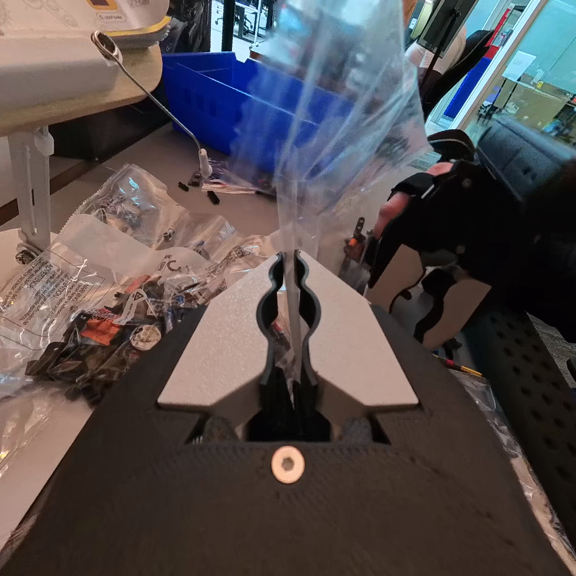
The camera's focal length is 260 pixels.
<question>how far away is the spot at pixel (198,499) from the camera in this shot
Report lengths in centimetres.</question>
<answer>4.6 cm</answer>
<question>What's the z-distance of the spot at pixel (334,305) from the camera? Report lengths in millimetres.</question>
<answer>94 mm</answer>
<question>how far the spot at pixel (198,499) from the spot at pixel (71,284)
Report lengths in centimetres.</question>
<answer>23.1 cm</answer>
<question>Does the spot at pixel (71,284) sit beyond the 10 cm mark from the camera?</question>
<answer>yes</answer>
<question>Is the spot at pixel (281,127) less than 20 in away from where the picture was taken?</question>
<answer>yes</answer>
